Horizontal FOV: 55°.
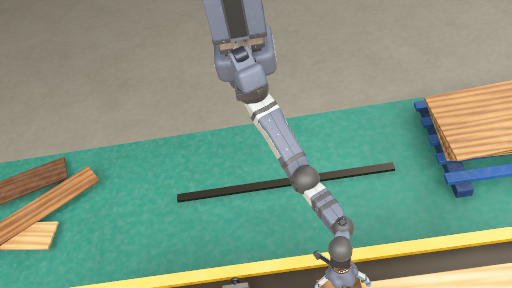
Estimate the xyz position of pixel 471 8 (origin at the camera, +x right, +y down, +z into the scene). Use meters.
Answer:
(1.845, -1.160, 4.197)

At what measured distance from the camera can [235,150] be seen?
11.543 feet

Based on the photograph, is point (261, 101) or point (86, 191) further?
point (86, 191)

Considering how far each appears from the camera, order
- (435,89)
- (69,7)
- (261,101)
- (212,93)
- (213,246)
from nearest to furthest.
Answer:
(261,101)
(213,246)
(435,89)
(212,93)
(69,7)

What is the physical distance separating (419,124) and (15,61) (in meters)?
3.734

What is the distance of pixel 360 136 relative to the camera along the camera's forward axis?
3431 mm

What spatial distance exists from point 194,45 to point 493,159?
264.4cm

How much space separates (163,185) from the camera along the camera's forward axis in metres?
3.403

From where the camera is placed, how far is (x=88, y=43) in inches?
185.69

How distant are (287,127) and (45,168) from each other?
2.659m

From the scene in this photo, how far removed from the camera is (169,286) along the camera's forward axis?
6.628 ft

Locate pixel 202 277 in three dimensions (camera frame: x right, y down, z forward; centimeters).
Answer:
(-22.0, 54.8, 201.1)

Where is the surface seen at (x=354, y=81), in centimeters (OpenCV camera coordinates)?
(76.7, -48.7, 381.5)

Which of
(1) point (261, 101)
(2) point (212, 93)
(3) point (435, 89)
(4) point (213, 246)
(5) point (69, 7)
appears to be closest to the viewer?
(1) point (261, 101)

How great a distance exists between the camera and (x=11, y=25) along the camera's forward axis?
515.6cm

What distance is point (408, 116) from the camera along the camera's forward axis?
3487 millimetres

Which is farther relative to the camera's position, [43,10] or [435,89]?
[43,10]

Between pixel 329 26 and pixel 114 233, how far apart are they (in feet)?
8.285

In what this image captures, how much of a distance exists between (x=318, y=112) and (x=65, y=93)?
2.214 m

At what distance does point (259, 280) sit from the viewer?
198.9 cm

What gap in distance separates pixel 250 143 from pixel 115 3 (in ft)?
8.528

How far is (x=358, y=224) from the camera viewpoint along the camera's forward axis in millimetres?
2973

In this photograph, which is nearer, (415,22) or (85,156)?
(85,156)
